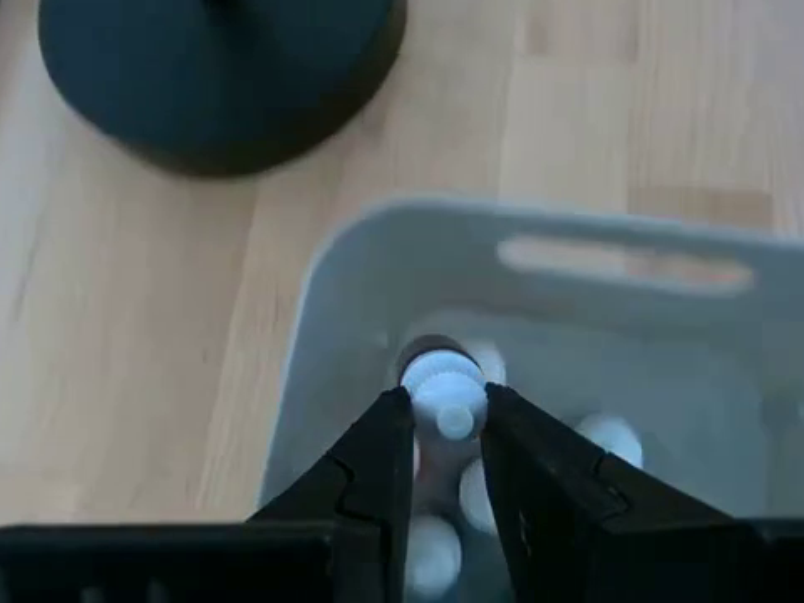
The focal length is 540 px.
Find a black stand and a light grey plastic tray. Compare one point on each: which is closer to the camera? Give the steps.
Black stand: pixel (221, 82), depth ≈ 19.3 cm
Light grey plastic tray: pixel (757, 374), depth ≈ 15.5 cm
Compare the depths: 15.5 < 19.3
Answer: light grey plastic tray
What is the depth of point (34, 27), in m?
0.247
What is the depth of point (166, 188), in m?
0.218
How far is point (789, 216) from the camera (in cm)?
17.8
